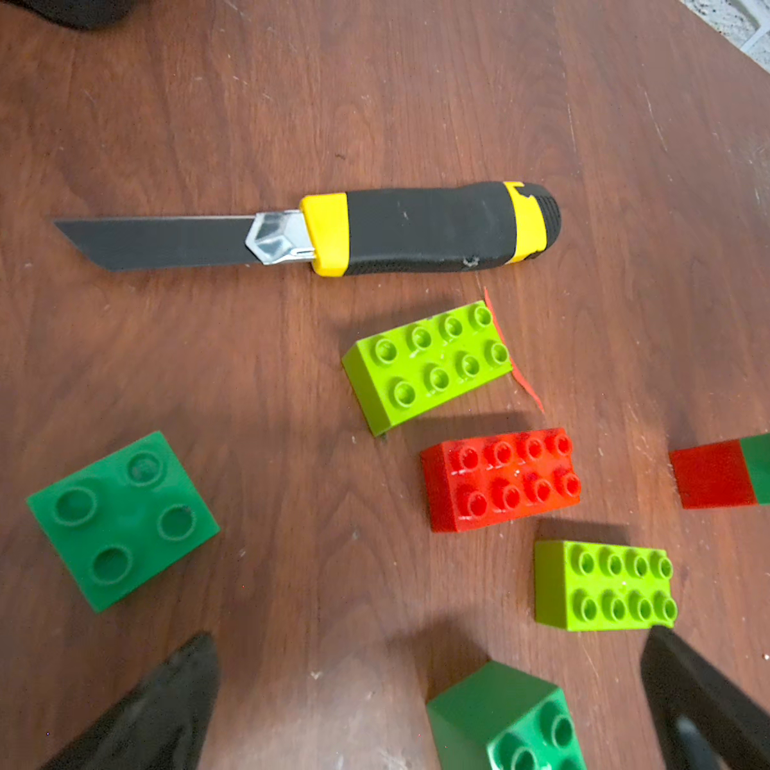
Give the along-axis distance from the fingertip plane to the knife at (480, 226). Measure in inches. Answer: About 5.8 inches, forward only.
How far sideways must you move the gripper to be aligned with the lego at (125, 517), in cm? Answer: Estimate: 8.0 centimeters to the left.
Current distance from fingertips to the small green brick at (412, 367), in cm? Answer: I'd put it at 9.0 centimeters.
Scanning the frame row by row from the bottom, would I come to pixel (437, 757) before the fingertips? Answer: Yes.
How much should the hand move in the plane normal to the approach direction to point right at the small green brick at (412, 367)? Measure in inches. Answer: Go 0.3 inches to the left and 1.0 inches up.
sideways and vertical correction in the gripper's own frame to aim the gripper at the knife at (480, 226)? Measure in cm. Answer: To line the gripper up with the knife at (480, 226) in its own frame, it should move 2.0 centimeters to the right and 6.4 centimeters up.
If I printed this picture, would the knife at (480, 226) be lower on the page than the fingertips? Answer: No.
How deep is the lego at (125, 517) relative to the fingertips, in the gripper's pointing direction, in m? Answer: The lego at (125, 517): 0.024 meters.
